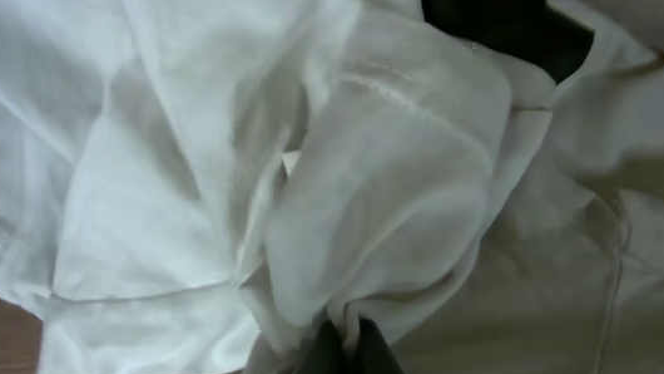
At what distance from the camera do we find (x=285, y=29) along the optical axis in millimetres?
130

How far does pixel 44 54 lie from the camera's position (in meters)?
0.141

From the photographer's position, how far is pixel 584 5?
5.47 inches

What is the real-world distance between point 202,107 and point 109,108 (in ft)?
0.119

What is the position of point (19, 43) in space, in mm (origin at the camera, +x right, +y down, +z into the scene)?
(-103, -47, 139)

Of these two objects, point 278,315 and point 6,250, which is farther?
point 6,250

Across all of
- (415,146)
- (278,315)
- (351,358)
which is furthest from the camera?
(415,146)

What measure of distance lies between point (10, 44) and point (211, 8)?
2.75 inches

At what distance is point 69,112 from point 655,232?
22.6cm

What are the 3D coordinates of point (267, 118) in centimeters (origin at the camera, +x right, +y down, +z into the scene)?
(-2.0, -2.2, 13.1)

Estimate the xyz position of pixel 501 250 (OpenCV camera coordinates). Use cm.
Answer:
(6.9, 2.6, 16.1)

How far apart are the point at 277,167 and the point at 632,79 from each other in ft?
0.466

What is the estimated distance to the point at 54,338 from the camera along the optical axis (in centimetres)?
17.4

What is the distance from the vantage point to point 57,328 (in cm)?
17.3

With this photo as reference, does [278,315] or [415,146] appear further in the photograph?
[415,146]

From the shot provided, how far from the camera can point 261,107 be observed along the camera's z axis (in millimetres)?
131

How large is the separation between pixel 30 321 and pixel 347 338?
0.194m

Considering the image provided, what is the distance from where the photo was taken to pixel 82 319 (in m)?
0.175

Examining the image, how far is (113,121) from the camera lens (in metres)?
0.142

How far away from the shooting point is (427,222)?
0.406 ft

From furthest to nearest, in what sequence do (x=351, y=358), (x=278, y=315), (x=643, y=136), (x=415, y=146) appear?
(x=643, y=136)
(x=415, y=146)
(x=278, y=315)
(x=351, y=358)

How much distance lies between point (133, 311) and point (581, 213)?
188mm

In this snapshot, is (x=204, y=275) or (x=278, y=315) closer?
(x=278, y=315)
